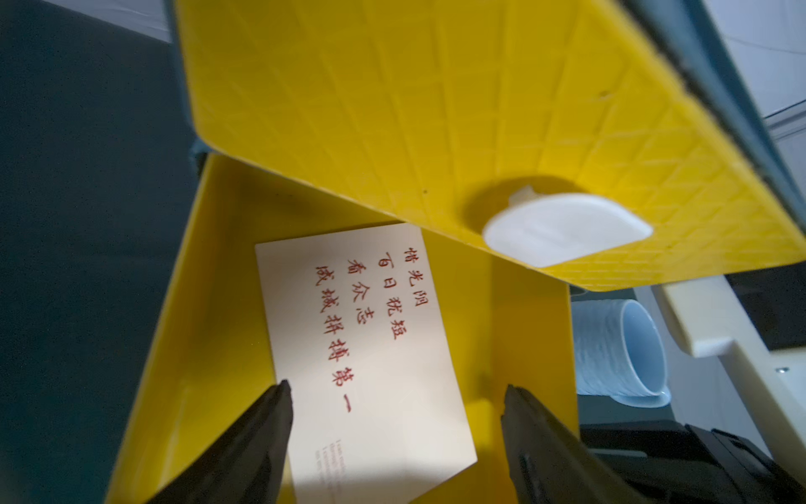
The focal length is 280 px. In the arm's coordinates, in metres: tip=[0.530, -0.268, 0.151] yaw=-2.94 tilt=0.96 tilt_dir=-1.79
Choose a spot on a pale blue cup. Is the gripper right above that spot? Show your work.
Pale blue cup: at (619, 348)
Spot straight below the gripper: (341, 392)
Error right in the image ~ 0.281 m
Error up in the image ~ 0.023 m
Image right, in the arm's axes = (cos(yaw), sin(yaw)) = (cos(-2.94), sin(-2.94)) = (-0.980, -0.200)
Image up, in the arm's axes = (-sin(yaw), cos(yaw)) = (0.200, -0.980)
Move = error right * image right + error up * image up = 0.281 * (-0.980, -0.200) + 0.023 * (0.200, -0.980) = (-0.271, -0.079) m
Goal = tip + move = (0.530, -0.268) + (-0.271, -0.079) = (0.259, -0.347) m
Length of the move = sqrt((-0.271)**2 + (-0.079)**2) = 0.282 m
Lined up (within 0.02 m)? 0.282 >= 0.02, so no
